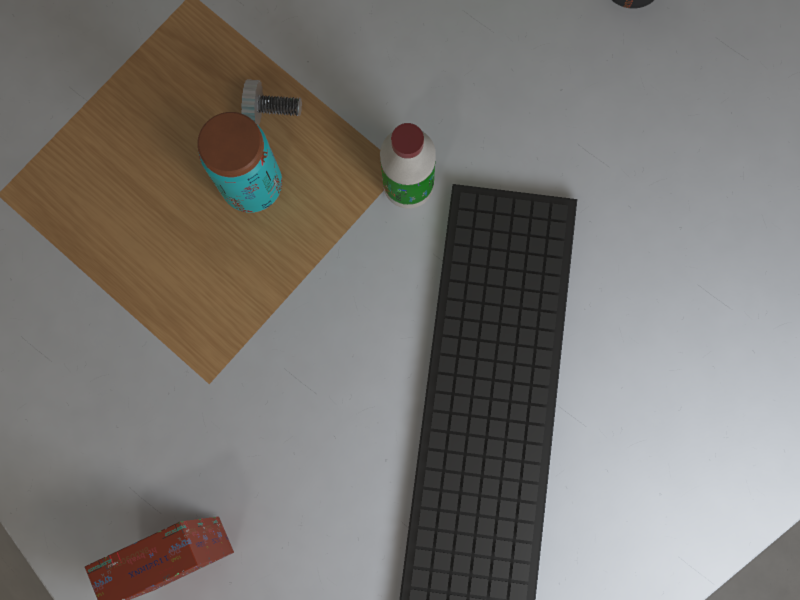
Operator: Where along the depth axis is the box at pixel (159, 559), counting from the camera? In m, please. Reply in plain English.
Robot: 0.835 m.
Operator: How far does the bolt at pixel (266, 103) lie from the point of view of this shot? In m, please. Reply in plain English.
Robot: Approximately 1.057 m.
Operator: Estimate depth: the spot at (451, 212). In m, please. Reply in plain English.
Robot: About 1.049 m.
